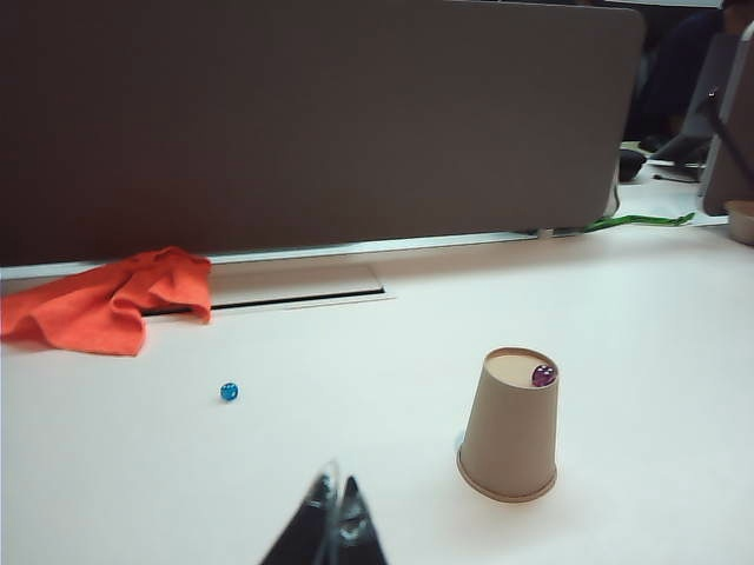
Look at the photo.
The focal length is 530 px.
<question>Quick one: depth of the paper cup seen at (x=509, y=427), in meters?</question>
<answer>About 0.372 m</answer>
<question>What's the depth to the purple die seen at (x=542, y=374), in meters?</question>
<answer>About 0.368 m</answer>
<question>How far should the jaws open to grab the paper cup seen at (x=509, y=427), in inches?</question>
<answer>About 2.5 in</answer>
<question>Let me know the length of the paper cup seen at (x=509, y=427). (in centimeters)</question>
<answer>About 11.1 cm</answer>
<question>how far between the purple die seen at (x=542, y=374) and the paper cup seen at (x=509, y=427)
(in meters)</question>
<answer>About 0.044 m</answer>
